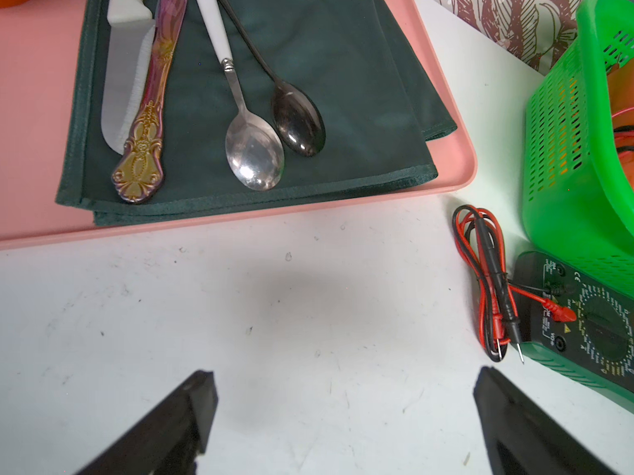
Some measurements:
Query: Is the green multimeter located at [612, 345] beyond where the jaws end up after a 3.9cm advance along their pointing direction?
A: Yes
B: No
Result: A
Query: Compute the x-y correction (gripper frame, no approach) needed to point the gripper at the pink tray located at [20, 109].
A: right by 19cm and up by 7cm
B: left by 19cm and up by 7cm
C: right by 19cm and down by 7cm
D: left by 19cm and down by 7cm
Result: B
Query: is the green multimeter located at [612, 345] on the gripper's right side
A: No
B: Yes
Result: B
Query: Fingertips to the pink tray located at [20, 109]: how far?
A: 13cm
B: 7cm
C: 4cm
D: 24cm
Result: D
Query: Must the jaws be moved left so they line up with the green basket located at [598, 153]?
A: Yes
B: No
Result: B
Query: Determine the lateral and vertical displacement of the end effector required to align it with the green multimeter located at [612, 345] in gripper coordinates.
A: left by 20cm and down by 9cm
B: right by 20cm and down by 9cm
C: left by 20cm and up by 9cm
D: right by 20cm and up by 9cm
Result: B
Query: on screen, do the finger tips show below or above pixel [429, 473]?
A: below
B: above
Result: B
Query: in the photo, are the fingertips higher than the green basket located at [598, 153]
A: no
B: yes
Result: A
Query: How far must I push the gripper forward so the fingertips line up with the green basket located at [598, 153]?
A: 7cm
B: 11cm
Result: B
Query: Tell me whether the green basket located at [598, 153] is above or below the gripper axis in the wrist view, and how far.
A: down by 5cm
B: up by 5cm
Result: B
